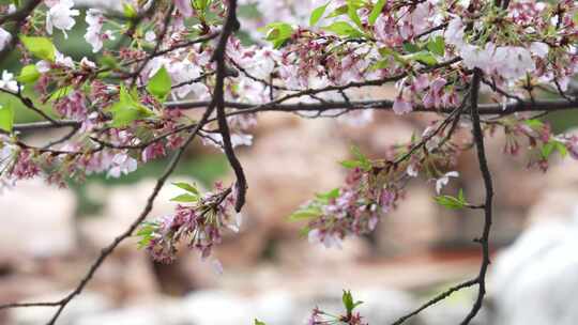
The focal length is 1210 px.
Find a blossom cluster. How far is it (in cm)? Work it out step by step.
Pixel: (192, 223)
Edges: (143, 247), (233, 201)
Apparent size = sqrt((233 - 143)^2 + (247 - 201)^2) = 101 px
Actual size: about 12.9 cm
Depth = focal length * actual size / apparent size = 1210 * 12.9 / 101 = 154.5 cm
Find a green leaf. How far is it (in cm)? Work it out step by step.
Pixel: (127, 109)
Edges: (112, 115), (141, 104)
Apparent size = sqrt((141 - 112)^2 + (115 - 104)^2) = 31 px
Actual size: about 3.7 cm
Depth = focal length * actual size / apparent size = 1210 * 3.7 / 31 = 144.4 cm
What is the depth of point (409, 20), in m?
1.504
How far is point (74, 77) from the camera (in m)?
1.439
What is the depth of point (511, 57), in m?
1.362
